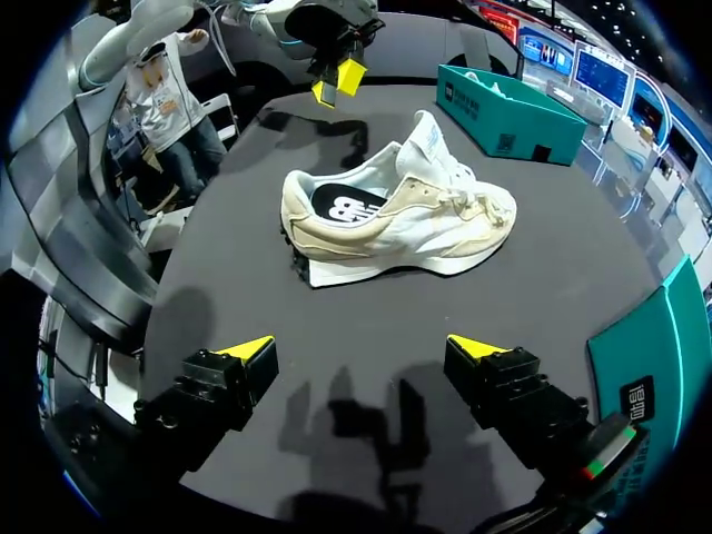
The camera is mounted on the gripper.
farther from camera (the spot at 308,306 vs the shoe at 401,217)	spot at 308,306
far object the spot at 471,149 vs the spot at 345,76	spot at 471,149
the spot at 205,162 depth (metres)	1.013
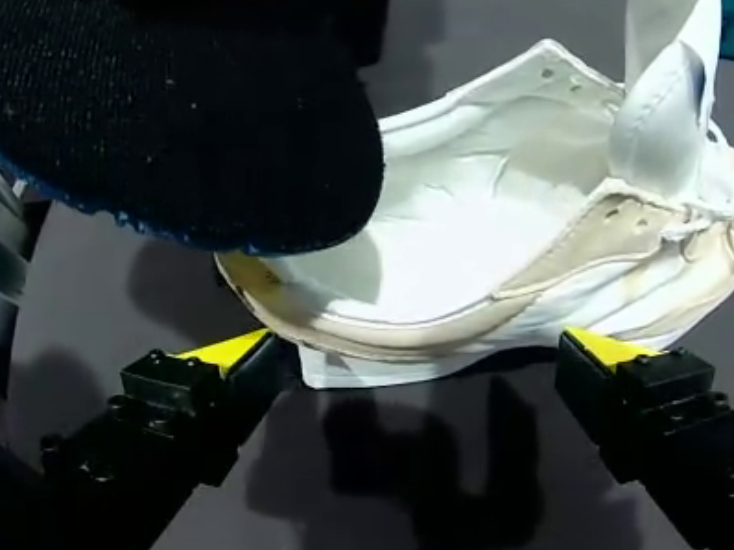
farther from camera (the spot at 681,98 vs the spot at 611,486)	spot at 611,486
far object the spot at 373,95 vs the insole at 135,69	spot at 373,95
the tongue at 666,48 depth (metres)	0.054
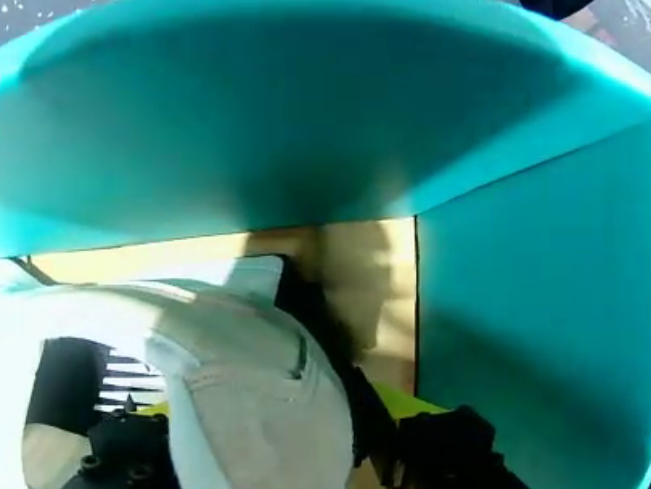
farther from camera (the spot at 563,312 vs the spot at 415,211)	spot at 415,211
far object the spot at 486,330 vs the spot at 240,224	spot at 240,224
the spot at 386,209 depth (metres)	0.139
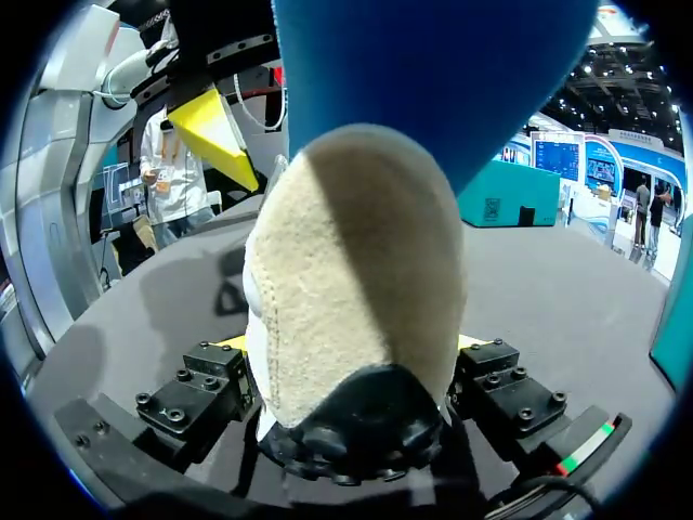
farther from camera (the shoe at 357,272 vs the spot at 223,255)	spot at 223,255
far object the spot at 328,249 vs the spot at 264,93	spot at 264,93
the spot at 497,267 depth (metres)	0.249
